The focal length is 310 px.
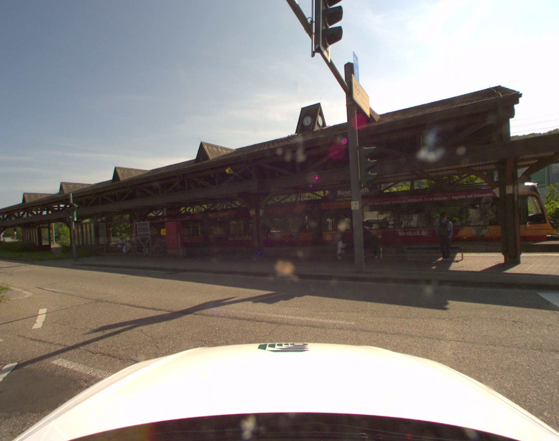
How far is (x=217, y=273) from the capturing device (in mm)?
10550

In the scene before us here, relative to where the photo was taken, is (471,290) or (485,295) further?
(471,290)

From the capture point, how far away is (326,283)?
8.10 m

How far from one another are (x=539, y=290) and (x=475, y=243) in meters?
10.7

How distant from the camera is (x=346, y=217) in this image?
22938 millimetres

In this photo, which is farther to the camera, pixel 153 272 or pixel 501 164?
pixel 153 272

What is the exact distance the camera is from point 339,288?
7437 mm

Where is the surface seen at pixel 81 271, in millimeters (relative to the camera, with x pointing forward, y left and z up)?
(13130, 8540, -2164)

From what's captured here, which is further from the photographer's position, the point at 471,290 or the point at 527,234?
the point at 527,234

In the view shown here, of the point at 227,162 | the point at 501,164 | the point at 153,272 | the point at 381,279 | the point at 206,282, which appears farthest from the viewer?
the point at 227,162

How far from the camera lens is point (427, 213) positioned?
59.5 ft

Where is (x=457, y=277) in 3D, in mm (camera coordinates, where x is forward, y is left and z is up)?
(7805, -4544, -1439)

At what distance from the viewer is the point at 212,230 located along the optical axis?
27564 mm

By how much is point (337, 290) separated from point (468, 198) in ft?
45.2

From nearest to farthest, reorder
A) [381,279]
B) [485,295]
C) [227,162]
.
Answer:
[485,295]
[381,279]
[227,162]

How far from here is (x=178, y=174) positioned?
681 inches

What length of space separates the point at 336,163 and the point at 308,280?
501 inches

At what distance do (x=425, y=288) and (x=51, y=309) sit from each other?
321 inches

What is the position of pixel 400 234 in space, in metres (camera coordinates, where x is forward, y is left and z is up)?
(18.94, -7.47, -0.89)

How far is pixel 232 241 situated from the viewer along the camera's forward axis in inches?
1033

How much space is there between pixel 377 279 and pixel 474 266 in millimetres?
3663

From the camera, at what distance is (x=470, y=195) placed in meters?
17.0

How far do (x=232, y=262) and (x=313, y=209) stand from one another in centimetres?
1021
